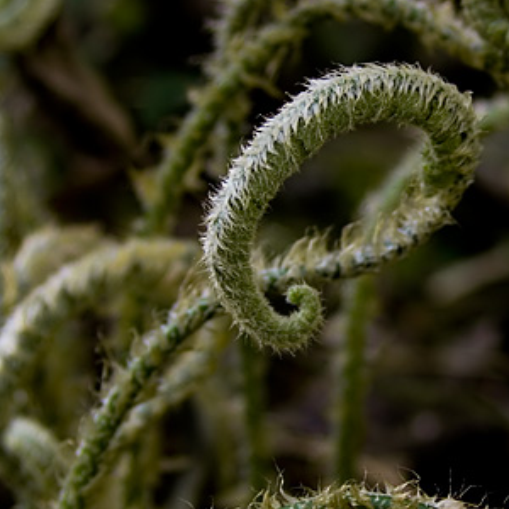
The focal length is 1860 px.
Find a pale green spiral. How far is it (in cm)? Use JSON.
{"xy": [360, 238], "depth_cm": 25.8}
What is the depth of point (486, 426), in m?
0.439
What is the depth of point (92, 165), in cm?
39.3
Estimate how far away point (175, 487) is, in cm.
37.3
